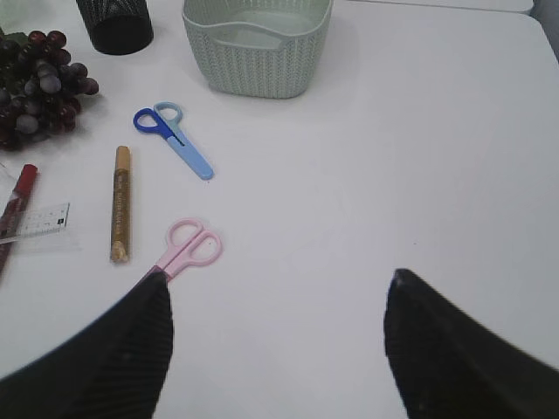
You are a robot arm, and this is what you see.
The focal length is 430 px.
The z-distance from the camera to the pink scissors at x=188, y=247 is 37.4cm.
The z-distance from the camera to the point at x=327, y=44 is 56.4cm.
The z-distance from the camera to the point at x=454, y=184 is 42.6cm.
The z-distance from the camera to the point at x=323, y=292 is 35.6cm.
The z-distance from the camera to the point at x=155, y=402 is 10.4cm.
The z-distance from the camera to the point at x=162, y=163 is 43.8cm.
